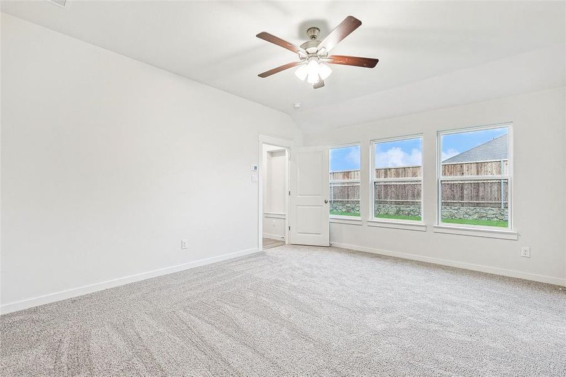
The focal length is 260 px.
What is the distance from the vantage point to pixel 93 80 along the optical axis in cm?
282

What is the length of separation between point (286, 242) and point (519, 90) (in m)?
4.33

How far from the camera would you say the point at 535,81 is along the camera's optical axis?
10.4ft

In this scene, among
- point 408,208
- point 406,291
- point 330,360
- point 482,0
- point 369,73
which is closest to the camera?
point 330,360

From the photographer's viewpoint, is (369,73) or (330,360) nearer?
(330,360)

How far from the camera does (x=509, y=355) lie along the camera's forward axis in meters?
1.78

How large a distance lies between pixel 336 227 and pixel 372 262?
127cm

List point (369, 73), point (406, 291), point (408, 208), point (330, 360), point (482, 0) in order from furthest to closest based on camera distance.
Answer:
1. point (408, 208)
2. point (369, 73)
3. point (406, 291)
4. point (482, 0)
5. point (330, 360)

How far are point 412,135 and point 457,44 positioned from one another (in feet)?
5.68

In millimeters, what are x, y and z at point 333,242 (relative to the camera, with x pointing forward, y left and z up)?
(5219, -1008, -1090)

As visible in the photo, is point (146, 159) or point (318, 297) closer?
point (318, 297)

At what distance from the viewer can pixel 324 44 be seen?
2291 mm

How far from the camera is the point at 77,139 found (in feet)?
8.90

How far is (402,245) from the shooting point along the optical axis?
4355mm

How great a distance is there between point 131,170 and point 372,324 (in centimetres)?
304

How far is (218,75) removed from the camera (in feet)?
11.6

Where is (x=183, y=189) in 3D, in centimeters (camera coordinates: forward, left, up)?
(361, 139, -1)

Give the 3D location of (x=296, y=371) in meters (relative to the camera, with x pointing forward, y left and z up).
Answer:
(1.60, -0.09, -1.13)

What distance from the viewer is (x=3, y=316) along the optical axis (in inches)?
88.6

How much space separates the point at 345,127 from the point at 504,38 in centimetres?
269

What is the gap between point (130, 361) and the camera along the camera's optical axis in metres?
1.69

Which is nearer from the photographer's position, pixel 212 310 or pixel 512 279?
pixel 212 310

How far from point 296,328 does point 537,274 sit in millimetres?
3287
